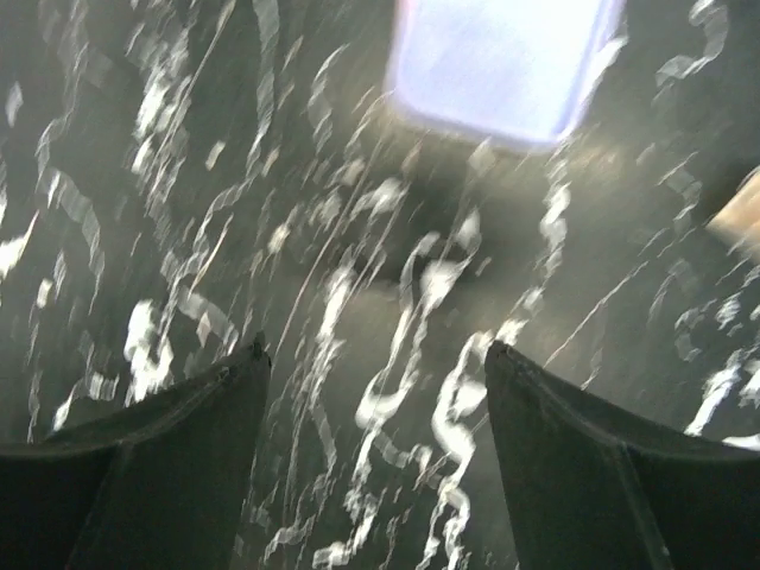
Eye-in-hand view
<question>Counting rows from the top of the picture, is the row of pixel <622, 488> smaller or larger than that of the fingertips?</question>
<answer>larger</answer>
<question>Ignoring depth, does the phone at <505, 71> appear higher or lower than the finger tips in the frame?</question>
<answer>higher</answer>
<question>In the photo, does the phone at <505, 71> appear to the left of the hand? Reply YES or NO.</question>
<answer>NO</answer>
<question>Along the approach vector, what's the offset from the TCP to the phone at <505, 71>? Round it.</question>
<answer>0.11 meters</answer>
